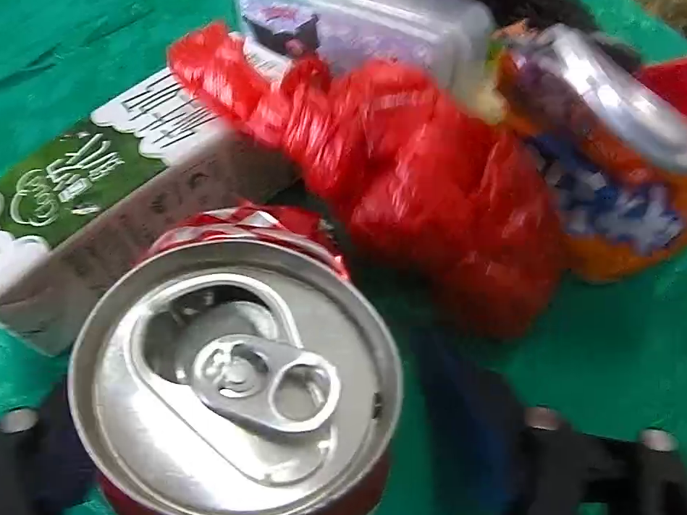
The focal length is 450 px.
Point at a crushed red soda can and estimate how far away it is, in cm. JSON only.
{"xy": [235, 380], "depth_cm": 7.2}
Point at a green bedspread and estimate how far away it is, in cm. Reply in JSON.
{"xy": [26, 31], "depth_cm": 28.9}
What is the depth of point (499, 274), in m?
0.10
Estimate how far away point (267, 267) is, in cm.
8.8
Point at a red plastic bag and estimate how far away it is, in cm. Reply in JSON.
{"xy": [436, 191], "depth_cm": 9.9}
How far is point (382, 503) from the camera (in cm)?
9.6
